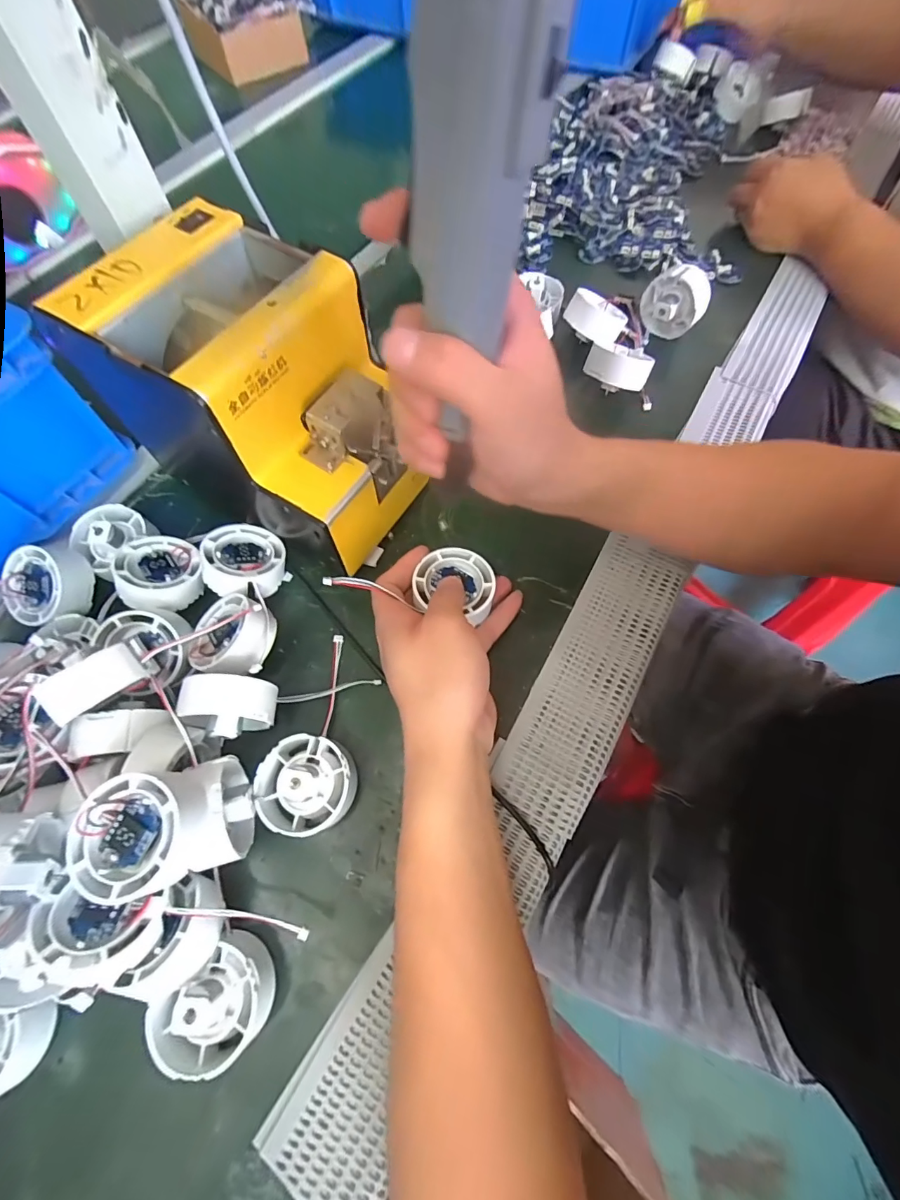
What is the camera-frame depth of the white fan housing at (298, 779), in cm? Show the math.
Edges: (251, 786), (357, 786)
Physical span parallel to the image plane: about 6.3 cm
Apparent span = 357 - 251 = 106 px
Focal length: about 450 px
Distance = focal length * physical span / apparent span = 450 * 6.3 / 106 = 26.7 cm
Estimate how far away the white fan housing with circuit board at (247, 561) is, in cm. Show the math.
Edges: (201, 561), (285, 561)
Physical span parallel to the image plane: about 6.0 cm
Apparent span = 285 - 201 = 84 px
Distance = focal length * physical span / apparent span = 450 * 6.0 / 84 = 32.1 cm
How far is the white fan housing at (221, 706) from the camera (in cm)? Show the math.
Edges: (177, 699), (276, 712)
Physical span parallel to the image plane: about 6.0 cm
Apparent span = sqrt((276 - 177)^2 + (712 - 699)^2) = 100 px
Distance = focal length * physical span / apparent span = 450 * 6.0 / 100 = 27.0 cm
